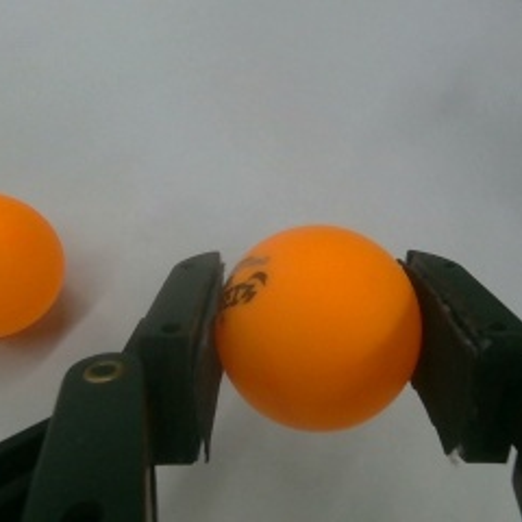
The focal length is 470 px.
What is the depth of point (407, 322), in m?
0.075
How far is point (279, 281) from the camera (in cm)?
7.0
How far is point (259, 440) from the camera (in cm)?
14.3
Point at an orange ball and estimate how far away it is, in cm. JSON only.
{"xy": [320, 314], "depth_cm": 6.8}
